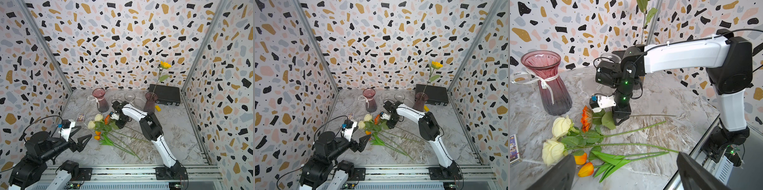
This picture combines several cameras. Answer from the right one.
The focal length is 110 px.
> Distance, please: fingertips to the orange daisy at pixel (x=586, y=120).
I'd put it at 0.295 m.
